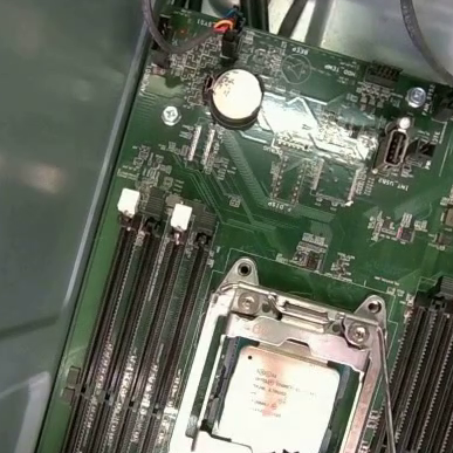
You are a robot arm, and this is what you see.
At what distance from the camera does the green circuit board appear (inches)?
7.5 inches.
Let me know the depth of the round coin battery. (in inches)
The camera is 7.2 inches from the round coin battery.
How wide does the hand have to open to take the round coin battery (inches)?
It measures about 0.9 inches.
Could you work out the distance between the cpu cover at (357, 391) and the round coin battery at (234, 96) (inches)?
Around 5.1 inches.
